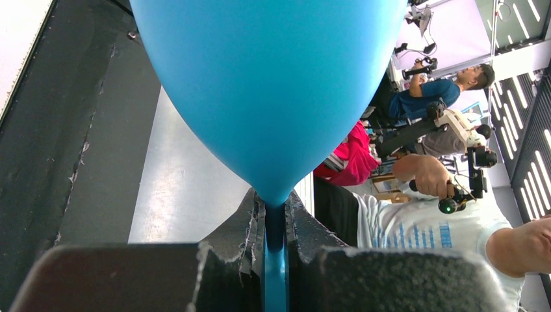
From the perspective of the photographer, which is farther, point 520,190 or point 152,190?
point 520,190

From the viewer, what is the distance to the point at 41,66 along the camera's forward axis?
265mm

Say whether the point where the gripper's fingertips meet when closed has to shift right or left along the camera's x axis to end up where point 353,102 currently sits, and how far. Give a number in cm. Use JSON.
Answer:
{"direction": "right", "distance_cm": 2.0}

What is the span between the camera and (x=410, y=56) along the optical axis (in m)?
2.992

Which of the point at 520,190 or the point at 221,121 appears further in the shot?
the point at 520,190

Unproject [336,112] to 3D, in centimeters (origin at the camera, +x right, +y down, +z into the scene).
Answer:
(1.4, -1.1, 6.8)

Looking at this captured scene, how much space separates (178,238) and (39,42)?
0.254 meters

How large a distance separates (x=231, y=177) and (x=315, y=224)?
0.389 meters

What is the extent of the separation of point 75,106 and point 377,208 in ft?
3.228

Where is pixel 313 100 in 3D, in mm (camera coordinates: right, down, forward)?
(8, -13, 65)

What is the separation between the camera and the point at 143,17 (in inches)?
2.40

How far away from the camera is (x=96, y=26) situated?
318mm

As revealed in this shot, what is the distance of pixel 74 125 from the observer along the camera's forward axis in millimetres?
280

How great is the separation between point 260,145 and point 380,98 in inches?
119.92

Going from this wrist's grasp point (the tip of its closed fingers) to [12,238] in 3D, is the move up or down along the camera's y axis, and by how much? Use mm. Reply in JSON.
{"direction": "down", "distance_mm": 47}

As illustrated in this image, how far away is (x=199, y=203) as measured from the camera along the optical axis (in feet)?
1.315

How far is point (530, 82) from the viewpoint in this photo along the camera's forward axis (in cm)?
390.9

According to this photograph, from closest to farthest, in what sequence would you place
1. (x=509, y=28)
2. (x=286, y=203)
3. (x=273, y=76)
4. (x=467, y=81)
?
(x=273, y=76) < (x=286, y=203) < (x=467, y=81) < (x=509, y=28)

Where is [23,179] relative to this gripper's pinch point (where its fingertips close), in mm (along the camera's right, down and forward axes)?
(-219, -1, 89)

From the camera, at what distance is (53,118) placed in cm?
26.6

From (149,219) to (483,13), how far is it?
411.4 cm

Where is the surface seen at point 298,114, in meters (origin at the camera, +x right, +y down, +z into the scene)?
(0.004, -0.010, 0.066)

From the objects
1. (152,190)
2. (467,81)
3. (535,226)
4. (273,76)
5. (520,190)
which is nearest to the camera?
(273,76)

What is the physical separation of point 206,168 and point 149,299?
40.8 cm

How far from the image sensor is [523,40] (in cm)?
353.5

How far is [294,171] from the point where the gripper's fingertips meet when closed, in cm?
7.2

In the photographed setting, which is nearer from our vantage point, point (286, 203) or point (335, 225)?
point (286, 203)
